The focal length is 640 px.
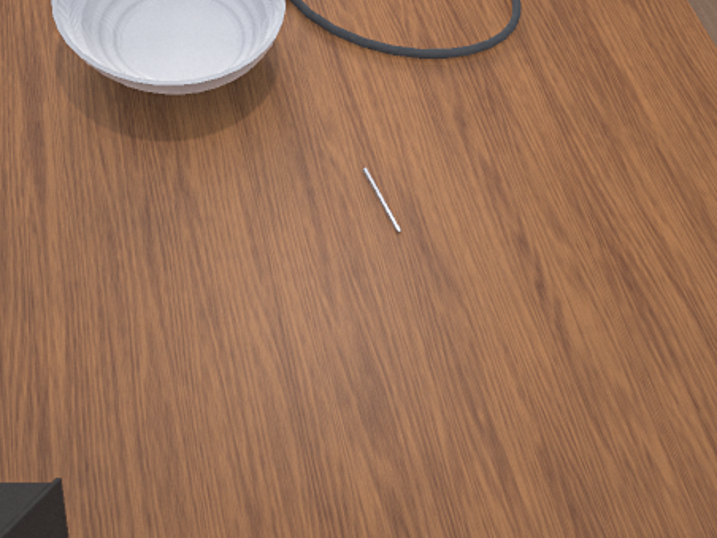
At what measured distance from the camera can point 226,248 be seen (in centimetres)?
35.0

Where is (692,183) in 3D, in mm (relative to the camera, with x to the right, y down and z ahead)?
(214, -55, 400)

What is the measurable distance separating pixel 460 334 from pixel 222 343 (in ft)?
0.408

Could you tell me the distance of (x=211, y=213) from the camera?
1.176 ft

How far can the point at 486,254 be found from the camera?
0.364m

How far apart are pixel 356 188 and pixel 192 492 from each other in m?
0.185

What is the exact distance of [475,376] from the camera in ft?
1.087

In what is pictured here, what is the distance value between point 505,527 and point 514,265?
141 millimetres

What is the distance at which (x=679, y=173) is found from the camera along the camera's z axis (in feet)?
1.321

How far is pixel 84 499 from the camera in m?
0.290

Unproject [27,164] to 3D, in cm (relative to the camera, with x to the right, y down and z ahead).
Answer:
(-18.2, -5.8, 36.1)

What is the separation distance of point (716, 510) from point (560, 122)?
0.242 meters

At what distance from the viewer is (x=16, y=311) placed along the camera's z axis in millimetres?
325

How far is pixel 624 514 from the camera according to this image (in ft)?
1.010

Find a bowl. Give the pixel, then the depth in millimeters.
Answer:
(170, 32), 406 millimeters
